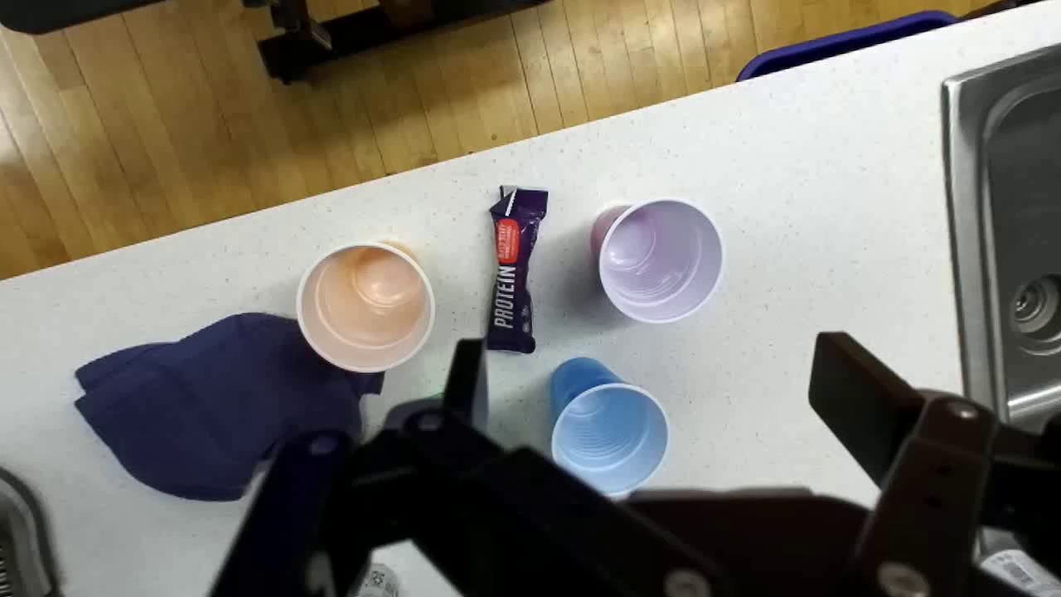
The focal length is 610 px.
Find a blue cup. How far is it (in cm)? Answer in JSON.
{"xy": [609, 419], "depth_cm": 52.4}
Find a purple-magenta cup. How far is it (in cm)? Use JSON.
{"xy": [653, 237], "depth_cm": 52.6}
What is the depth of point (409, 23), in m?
1.185
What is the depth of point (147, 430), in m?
0.475
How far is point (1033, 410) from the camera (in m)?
0.630
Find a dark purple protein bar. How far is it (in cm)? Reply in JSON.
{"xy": [517, 212], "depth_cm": 50.5}
